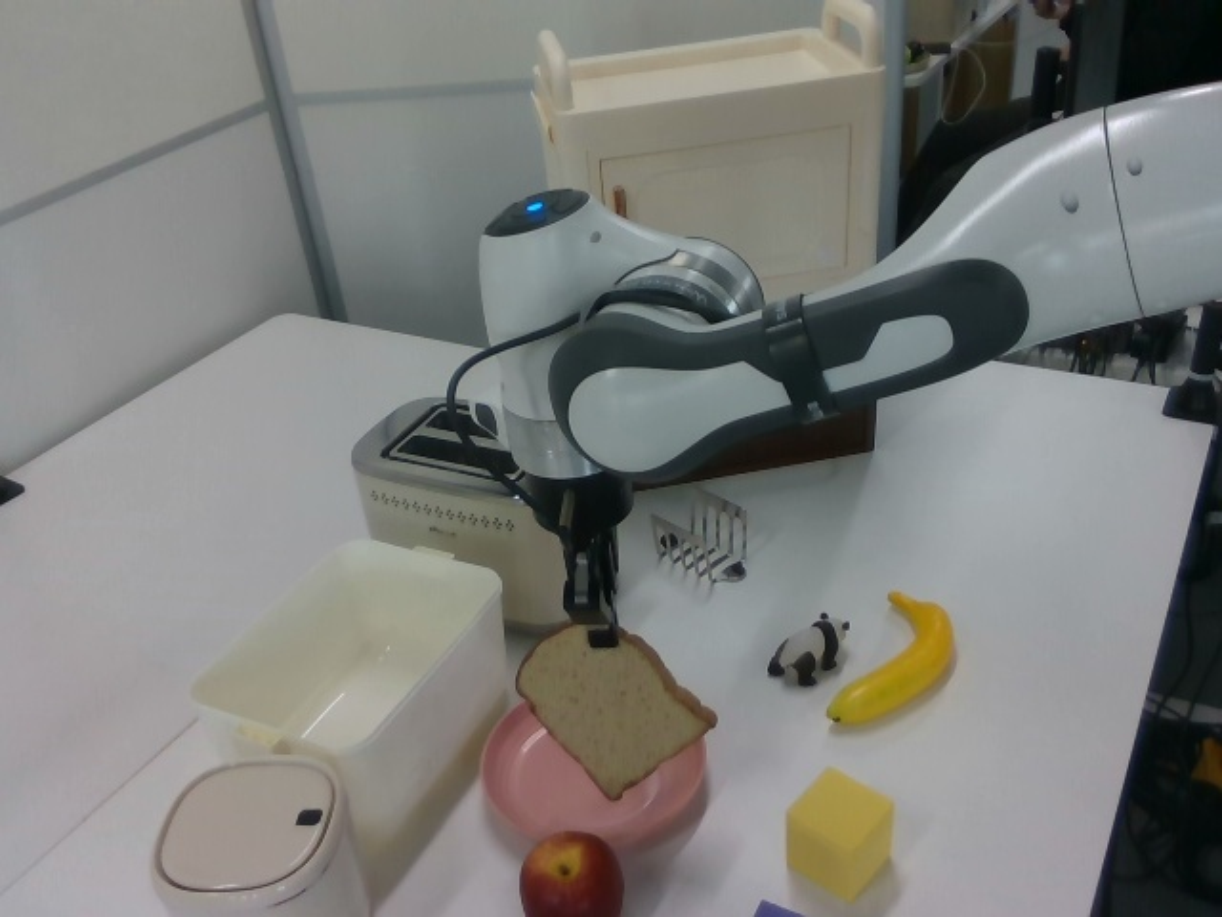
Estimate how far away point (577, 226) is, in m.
0.70
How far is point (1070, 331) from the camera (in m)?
0.60
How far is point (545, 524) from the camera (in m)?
0.82
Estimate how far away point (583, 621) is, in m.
0.86
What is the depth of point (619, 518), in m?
0.82
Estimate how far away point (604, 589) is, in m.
0.86
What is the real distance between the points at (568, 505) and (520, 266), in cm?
18.1
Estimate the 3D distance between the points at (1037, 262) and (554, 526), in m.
0.38
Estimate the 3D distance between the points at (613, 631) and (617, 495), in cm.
13.9
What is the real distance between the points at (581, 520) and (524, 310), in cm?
16.7
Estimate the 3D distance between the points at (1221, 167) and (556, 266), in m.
0.35
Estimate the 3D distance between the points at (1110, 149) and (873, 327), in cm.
14.0
